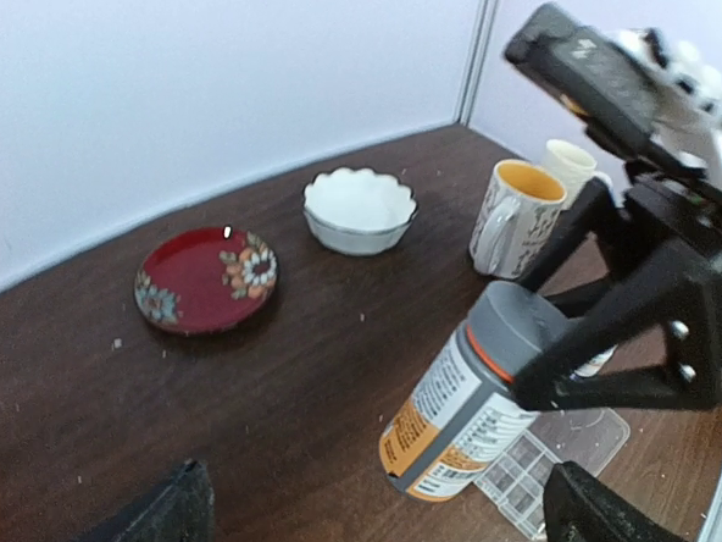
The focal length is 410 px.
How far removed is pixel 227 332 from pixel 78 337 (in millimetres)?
166

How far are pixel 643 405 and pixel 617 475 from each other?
0.264 metres

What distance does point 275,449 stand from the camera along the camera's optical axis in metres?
0.305

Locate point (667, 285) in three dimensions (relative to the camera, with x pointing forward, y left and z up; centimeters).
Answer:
(9.6, -8.9, -0.4)

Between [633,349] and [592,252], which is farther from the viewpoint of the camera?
[592,252]

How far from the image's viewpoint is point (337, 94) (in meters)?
0.627

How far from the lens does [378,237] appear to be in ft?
1.495

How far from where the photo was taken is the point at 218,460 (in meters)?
0.292

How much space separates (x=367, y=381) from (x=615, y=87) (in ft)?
1.028

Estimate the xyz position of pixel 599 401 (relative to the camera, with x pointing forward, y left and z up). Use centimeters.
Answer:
(12.7, -8.6, -4.7)

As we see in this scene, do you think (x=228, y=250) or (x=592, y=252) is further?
(x=592, y=252)

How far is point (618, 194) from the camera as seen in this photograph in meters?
0.667

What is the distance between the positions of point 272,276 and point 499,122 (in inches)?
25.65

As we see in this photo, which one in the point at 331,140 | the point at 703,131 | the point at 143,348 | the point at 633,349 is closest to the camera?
the point at 703,131

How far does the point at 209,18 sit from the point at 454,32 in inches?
19.38

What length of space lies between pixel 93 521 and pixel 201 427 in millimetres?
126

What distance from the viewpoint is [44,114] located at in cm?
35.1

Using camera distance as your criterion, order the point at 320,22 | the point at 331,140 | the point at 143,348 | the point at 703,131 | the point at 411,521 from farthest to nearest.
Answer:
the point at 331,140 > the point at 320,22 > the point at 143,348 > the point at 411,521 > the point at 703,131

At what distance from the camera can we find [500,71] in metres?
0.766

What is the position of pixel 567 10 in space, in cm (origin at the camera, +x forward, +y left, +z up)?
(59.3, -37.9, 48.8)

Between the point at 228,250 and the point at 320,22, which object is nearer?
the point at 228,250

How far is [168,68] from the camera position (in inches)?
16.88

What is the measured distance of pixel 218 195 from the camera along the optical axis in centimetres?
55.0
